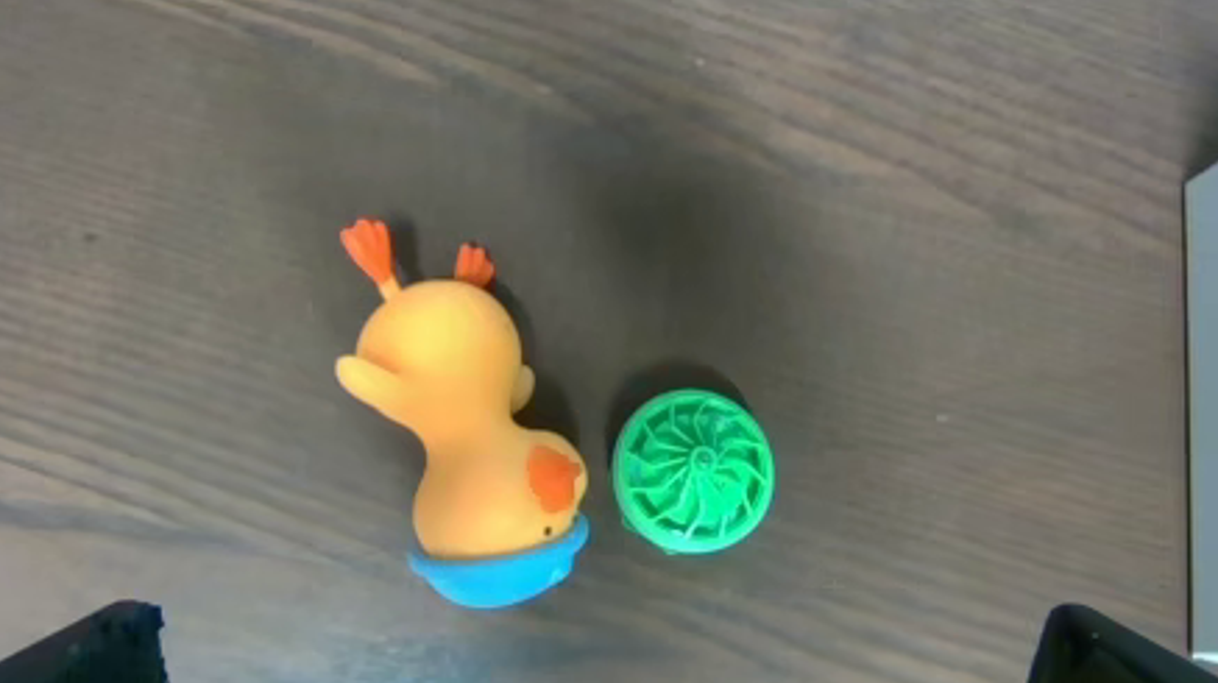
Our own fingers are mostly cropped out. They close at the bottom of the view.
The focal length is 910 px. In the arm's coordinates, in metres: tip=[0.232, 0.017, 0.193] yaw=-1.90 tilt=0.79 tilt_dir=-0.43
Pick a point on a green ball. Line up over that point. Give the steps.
Green ball: at (695, 472)
Going straight down, the gripper lands at: (513, 646)
Offset right in the image ~ 0.054 m
Offset up in the image ~ 0.052 m
Image right, in the arm's axes = (cos(yaw), sin(yaw)) = (cos(-1.90), sin(-1.90)) = (-0.323, -0.946)
Image up, in the arm's axes = (-sin(yaw), cos(yaw)) = (0.946, -0.323)
Move = offset right * image right + offset up * image up = 0.054 * (-0.323, -0.946) + 0.052 * (0.946, -0.323) = (0.032, -0.068) m
Goal = tip + move = (0.232, 0.017) + (0.032, -0.068) = (0.264, -0.051) m
Length of the move = sqrt(0.032**2 + (-0.068)**2) = 0.075 m
Lined up before the move (within 0.02 m)? 0.075 >= 0.02, so no
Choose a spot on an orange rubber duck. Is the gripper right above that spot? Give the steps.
Orange rubber duck: at (433, 372)
Going straight down, the gripper lands at: (513, 646)
Offset right in the image ~ -0.027 m
Offset up in the image ~ 0.077 m
Image right, in the arm's axes = (cos(yaw), sin(yaw)) = (cos(-1.90), sin(-1.90)) = (-0.323, -0.946)
Image up, in the arm's axes = (-sin(yaw), cos(yaw)) = (0.946, -0.323)
Move = offset right * image right + offset up * image up = -0.027 * (-0.323, -0.946) + 0.077 * (0.946, -0.323) = (0.082, 0.001) m
Goal = tip + move = (0.232, 0.017) + (0.082, 0.001) = (0.314, 0.018) m
Length of the move = sqrt(0.082**2 + 0.001**2) = 0.082 m
Lined up (within 0.02 m)? 0.082 >= 0.02, so no
